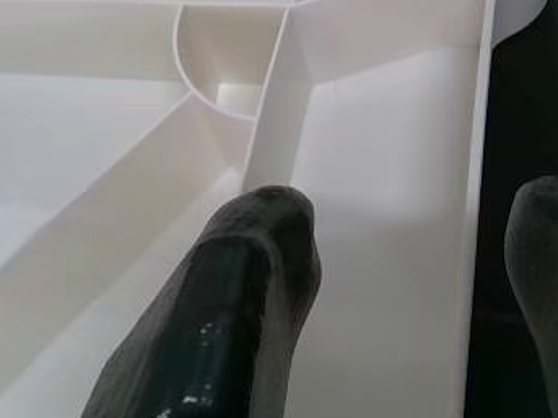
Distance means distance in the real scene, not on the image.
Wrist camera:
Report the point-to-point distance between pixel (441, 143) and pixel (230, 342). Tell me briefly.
About 0.143 m apart.
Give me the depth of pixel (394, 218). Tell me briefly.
Depth: 0.181 m.
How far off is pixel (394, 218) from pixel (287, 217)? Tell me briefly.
They're about 0.097 m apart.
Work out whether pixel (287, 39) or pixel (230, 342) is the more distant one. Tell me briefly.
Probably pixel (287, 39).
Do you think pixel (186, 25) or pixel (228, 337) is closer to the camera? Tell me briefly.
It's pixel (228, 337).
